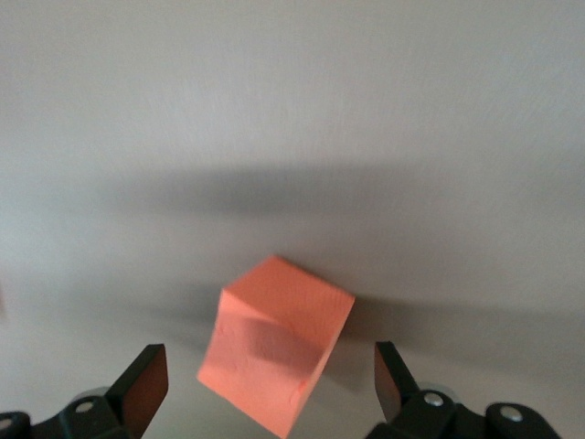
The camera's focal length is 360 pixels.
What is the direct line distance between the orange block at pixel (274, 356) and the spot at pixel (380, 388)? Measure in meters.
0.054 m.

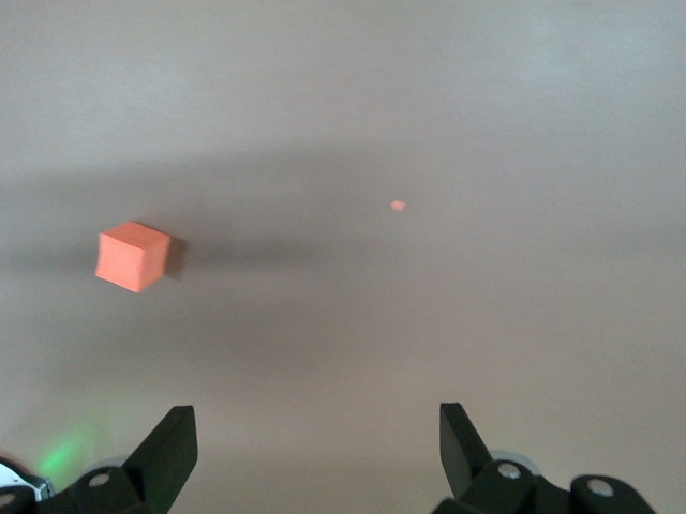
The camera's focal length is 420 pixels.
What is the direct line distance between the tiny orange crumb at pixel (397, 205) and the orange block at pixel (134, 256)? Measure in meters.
0.326 m.

